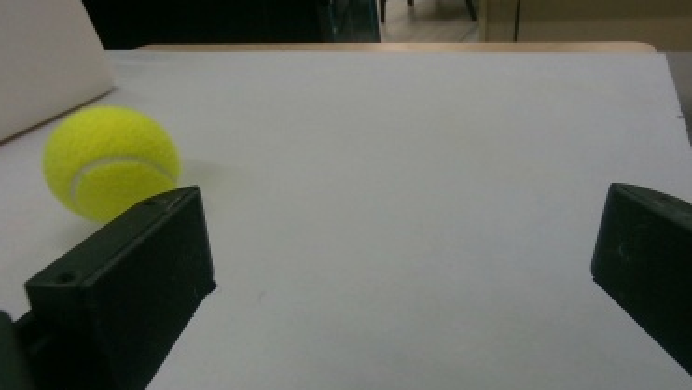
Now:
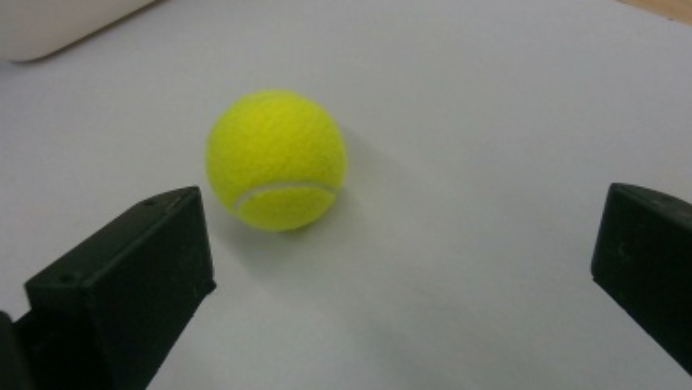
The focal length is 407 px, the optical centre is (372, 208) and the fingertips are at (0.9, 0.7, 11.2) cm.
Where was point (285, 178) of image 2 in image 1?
[111, 154]
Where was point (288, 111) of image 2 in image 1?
[110, 110]
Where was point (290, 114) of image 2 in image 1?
[112, 111]
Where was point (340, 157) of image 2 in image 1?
[167, 144]
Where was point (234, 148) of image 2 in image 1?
[62, 139]
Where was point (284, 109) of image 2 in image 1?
[107, 109]
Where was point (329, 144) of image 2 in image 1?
[151, 131]
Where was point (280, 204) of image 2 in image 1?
[110, 178]
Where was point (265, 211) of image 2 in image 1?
[99, 188]
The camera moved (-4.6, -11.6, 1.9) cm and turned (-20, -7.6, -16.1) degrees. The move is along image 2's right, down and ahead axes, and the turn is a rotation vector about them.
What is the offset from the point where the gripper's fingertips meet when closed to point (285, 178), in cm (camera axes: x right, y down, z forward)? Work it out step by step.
Match in image 1: (111, 154)
Lens distortion: small
Without the rotation = (111, 154) rotated by (20, 7.6, 16.1) degrees = (197, -64)
Parallax in y = -64 - 178 = -242 px
Pixels from centre = -64 - 208 = -272 px
Depth = (focal length × move down - pixels from centre × move ahead) / parallax = (407 × (-11.6) - (-272) × 1.9) / (-242) = (-4721.2 - (-516.8)) / (-242) = -4204.4 / (-242) = 17.4 cm
Right of the camera = (x - centre x) × depth / focal length = (285 - 372) × 17.4 / 407 = -3.7 cm
Down from the camera = (y - centre y) × depth / focal length = (178 - 208) × 17.4 / 407 = -1.3 cm
Offset = (right, down, depth) - fingertips = (-3.7, -1.3, 17.4) - (0.9, 0.7, 11.2) = (-4.6, -2.0, 6.2) cm
Between the fingers? no
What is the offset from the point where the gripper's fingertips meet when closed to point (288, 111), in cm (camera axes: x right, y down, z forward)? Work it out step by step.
Match in image 1: (110, 110)
Lens distortion: small
Without the rotation = (110, 110) rotated by (20, 7.6, 16.1) degrees = (201, -120)
Parallax in y = -120 - 111 = -231 px
Pixels from centre = -120 - 208 = -328 px
Depth = (focal length × move down - pixels from centre × move ahead) / parallax = (407 × (-11.6) - (-328) × 1.9) / (-231) = (-4721.2 - (-623.2)) / (-231) = -4098 / (-231) = 17.7 cm
Right of the camera = (x - centre x) × depth / focal length = (288 - 372) × 17.7 / 407 = -3.7 cm
Down from the camera = (y - centre y) × depth / focal length = (111 - 208) × 17.7 / 407 = -4.2 cm
Offset = (right, down, depth) - fingertips = (-3.7, -4.2, 17.7) - (0.9, 0.7, 11.2) = (-4.6, -4.9, 6.5) cm
Between the fingers? no
